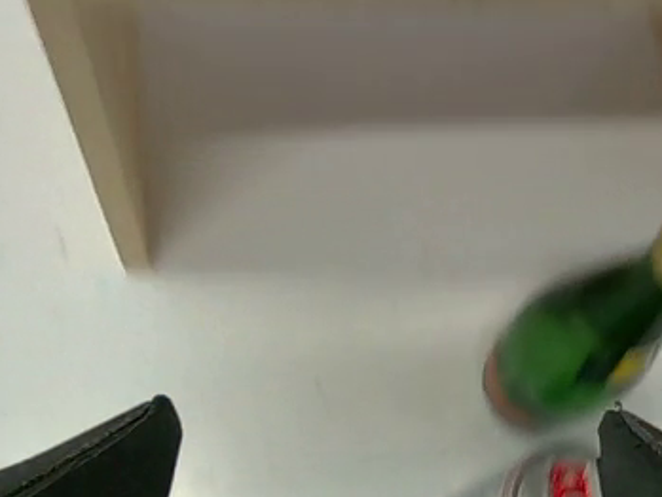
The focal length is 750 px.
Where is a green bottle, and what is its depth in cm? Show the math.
Pixel: (583, 340)
Opposite edges: (585, 276), (647, 369)
Apparent span = √((647 - 585)² + (369 - 276)²) = 112 px
Actual span ≈ 4.9 cm
Distance = focal length × actual span / apparent span = 750 × 4.9 / 112 = 32.8 cm
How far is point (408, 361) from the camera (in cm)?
42.4
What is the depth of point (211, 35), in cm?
47.0
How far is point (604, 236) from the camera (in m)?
0.480
